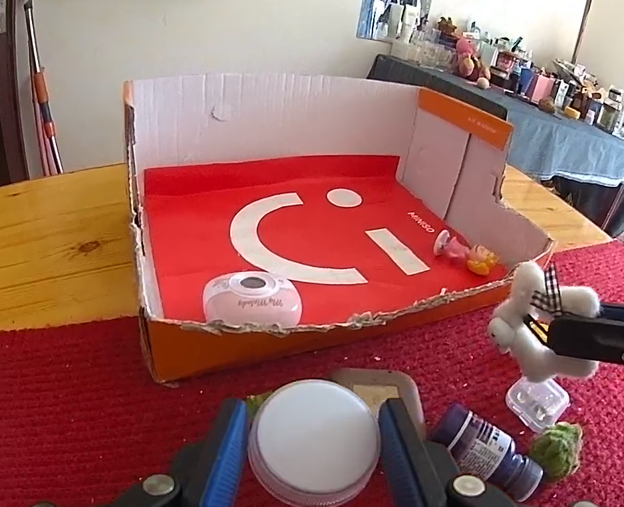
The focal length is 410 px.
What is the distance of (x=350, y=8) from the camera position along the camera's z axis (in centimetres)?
127.0

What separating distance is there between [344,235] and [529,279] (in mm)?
177

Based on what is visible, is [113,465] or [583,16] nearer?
[113,465]

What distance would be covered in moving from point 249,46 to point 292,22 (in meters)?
0.17

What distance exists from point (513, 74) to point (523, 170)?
23.14 inches

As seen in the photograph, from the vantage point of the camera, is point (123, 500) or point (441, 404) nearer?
point (123, 500)

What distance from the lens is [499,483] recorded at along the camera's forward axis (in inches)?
5.83

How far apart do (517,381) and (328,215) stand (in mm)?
208

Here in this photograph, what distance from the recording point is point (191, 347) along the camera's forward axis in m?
0.17

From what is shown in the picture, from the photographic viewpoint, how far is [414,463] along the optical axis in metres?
0.08

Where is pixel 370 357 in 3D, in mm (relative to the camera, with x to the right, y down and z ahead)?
(33, 58, 222)

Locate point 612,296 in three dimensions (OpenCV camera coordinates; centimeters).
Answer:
(29.1, 3.1, 31.7)

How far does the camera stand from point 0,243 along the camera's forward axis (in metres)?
0.27

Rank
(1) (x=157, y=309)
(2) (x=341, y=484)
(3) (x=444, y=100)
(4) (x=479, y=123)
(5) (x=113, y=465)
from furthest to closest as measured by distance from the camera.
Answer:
1. (3) (x=444, y=100)
2. (4) (x=479, y=123)
3. (1) (x=157, y=309)
4. (5) (x=113, y=465)
5. (2) (x=341, y=484)

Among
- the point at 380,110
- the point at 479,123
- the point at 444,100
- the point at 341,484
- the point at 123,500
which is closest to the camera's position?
the point at 123,500

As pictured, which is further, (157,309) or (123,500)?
(157,309)

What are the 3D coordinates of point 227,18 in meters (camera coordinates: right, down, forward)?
(-0.267, -0.770, 1.150)

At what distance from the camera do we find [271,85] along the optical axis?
333 mm

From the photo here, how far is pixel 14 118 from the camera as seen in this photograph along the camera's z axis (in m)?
0.75

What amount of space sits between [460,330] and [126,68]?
1277mm

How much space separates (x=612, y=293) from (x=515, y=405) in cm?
22.9

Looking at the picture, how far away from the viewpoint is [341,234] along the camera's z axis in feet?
1.07

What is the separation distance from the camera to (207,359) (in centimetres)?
18.2
